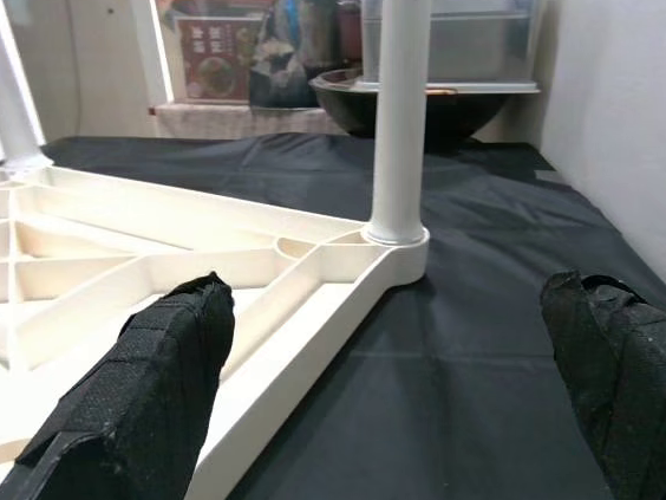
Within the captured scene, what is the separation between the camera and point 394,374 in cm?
29.8

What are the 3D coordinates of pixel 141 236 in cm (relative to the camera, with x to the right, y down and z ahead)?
(-18.4, -1.2, 47.1)

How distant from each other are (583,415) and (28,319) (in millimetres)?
318

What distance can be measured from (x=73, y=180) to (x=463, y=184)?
47.0 cm

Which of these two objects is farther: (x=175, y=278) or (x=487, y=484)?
(x=175, y=278)

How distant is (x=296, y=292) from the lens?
36.4cm

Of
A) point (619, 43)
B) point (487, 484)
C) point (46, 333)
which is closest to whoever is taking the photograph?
point (487, 484)

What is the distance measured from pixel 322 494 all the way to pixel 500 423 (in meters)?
0.102

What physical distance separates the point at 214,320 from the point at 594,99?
0.603 meters

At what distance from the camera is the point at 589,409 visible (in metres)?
0.085

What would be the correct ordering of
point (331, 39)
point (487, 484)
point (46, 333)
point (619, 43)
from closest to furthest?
point (487, 484) → point (46, 333) → point (619, 43) → point (331, 39)

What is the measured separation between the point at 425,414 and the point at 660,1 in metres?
0.437

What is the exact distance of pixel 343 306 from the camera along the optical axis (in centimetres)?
31.2

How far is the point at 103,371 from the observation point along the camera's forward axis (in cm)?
6.8

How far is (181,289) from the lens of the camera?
0.302 ft

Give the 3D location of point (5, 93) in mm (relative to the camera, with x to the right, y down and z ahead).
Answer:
(-376, -179, 564)

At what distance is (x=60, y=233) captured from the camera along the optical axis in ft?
1.390

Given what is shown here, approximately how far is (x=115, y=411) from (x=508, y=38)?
0.786m

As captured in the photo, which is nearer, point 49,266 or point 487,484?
point 487,484

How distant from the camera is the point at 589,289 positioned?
0.295 feet

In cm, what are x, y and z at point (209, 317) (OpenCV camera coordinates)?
(-2.3, 1.2, 8.9)

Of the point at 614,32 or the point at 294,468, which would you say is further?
the point at 614,32

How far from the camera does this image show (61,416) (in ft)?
0.203
